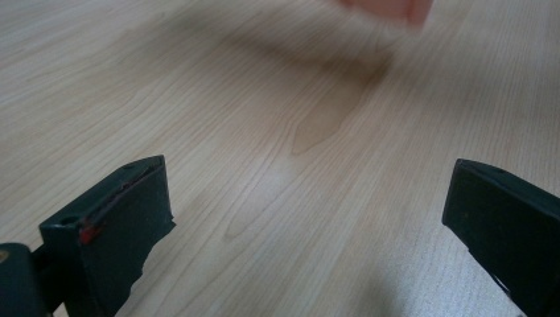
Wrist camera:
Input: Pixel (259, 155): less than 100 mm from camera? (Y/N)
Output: N.
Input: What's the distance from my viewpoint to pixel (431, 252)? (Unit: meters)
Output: About 0.12 m.
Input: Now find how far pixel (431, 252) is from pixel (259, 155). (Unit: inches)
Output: About 4 in.
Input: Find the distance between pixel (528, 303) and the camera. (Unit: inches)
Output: About 3 in.
